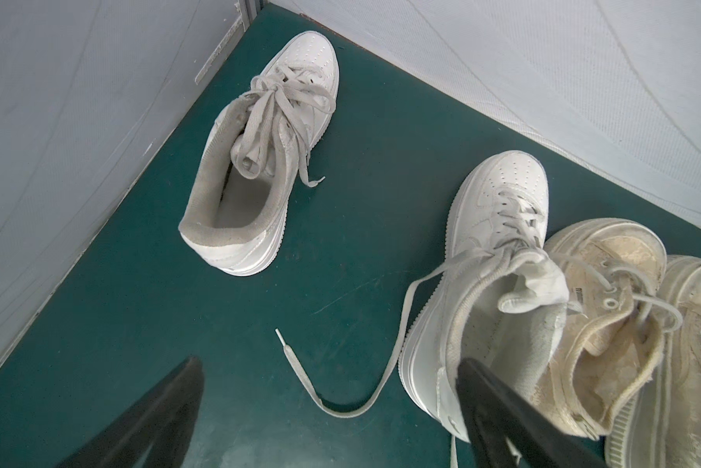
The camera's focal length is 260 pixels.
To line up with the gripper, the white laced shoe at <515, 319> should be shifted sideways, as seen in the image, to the left.
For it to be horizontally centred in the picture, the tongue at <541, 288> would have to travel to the left.
